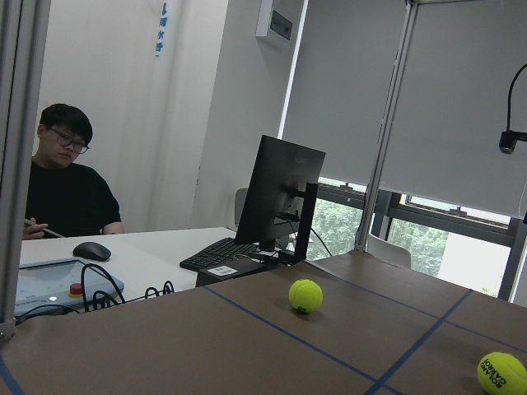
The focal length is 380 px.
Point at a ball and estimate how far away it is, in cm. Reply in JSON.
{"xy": [306, 296], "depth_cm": 76.1}
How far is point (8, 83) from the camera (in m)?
0.449
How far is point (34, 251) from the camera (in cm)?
109.2
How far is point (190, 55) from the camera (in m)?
2.398
